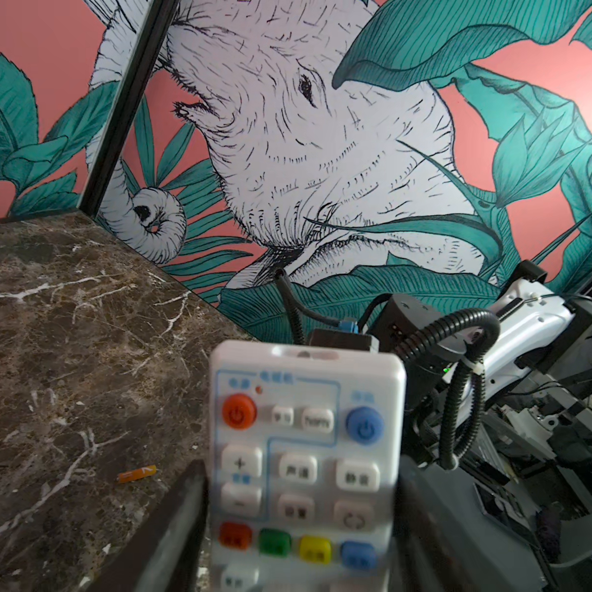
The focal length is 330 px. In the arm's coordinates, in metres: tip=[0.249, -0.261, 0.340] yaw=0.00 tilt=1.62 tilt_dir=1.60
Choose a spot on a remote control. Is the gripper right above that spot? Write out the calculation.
Remote control: at (304, 405)
Where the gripper would land: (293, 477)
Offset right in the image ≈ -0.011 m (as if seen from straight overhead; perspective puts the point's pixel right of the landing spot)
Offset up in the image ≈ -0.002 m
Image right, in the arm's axes = (cos(yaw), sin(yaw)) = (cos(0.00), sin(0.00)) = (1.000, 0.000)
Image up, in the arm's axes = (-sin(yaw), cos(yaw)) = (0.000, 1.000)
Move = offset right * image right + offset up * image up = -0.011 * (1.000, 0.000) + (-0.002) * (0.000, 1.000) = (-0.011, -0.002) m
New position = tip + move = (0.249, -0.261) + (-0.011, -0.002) = (0.238, -0.263) m
Length of the move = sqrt((-0.011)^2 + (-0.002)^2) = 0.011 m
Lined up (within 0.02 m)? 0.011 < 0.02, so yes
